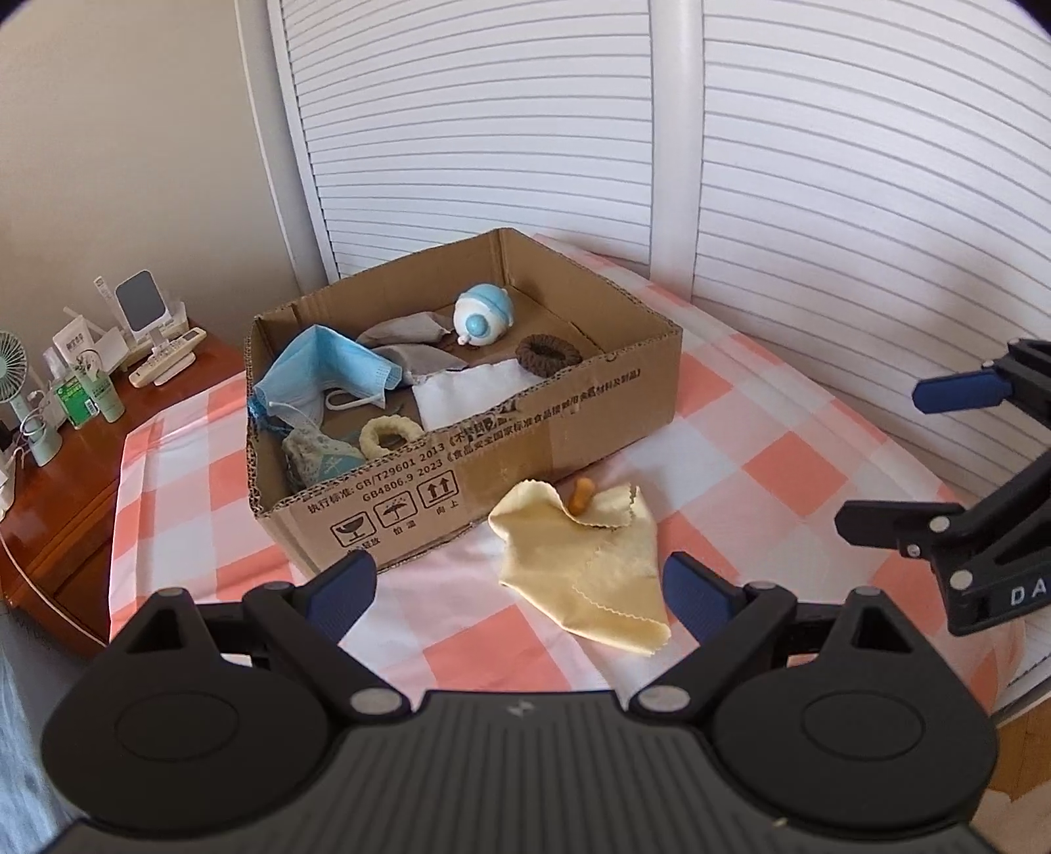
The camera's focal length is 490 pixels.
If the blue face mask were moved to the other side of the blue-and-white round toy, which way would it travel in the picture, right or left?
right

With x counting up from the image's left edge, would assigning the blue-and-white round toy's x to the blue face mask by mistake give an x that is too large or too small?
too large

